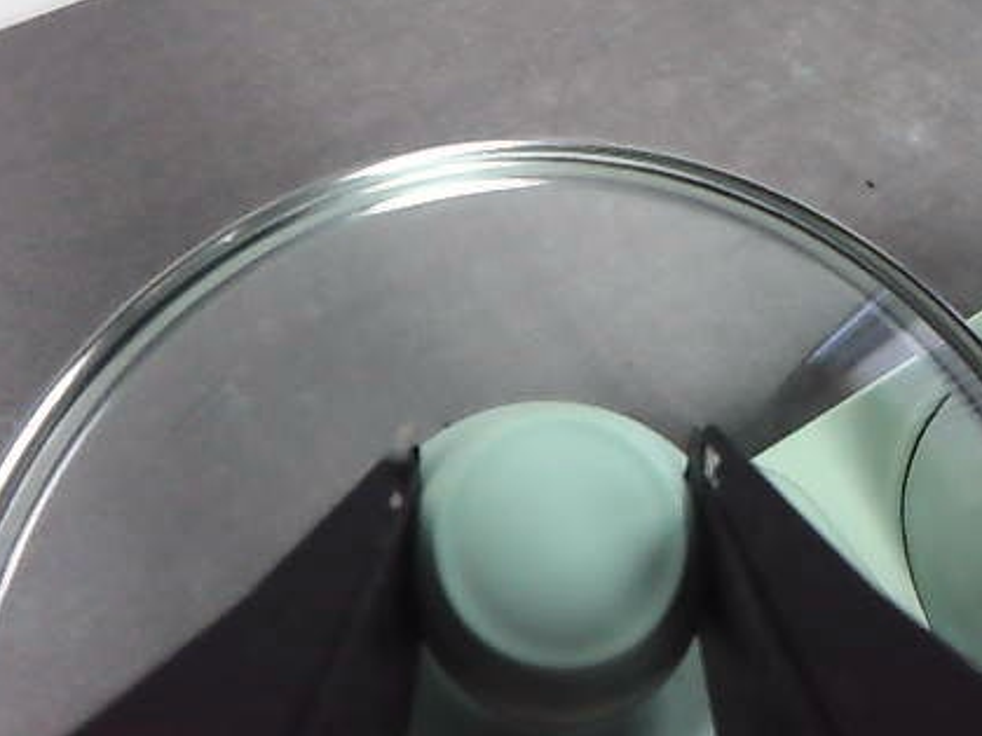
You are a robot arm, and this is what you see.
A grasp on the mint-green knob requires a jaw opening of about 26 millimeters.
